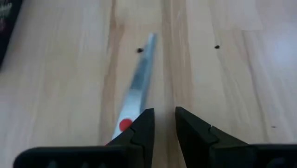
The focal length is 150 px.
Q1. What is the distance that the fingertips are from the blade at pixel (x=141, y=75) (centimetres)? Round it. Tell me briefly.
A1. From the end effector fingertips to the blade at pixel (x=141, y=75) it is 4 centimetres.

